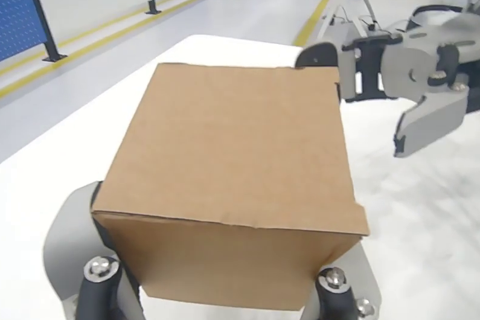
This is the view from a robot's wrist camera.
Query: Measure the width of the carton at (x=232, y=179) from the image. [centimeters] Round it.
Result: 8
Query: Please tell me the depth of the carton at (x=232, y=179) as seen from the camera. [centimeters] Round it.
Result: 9
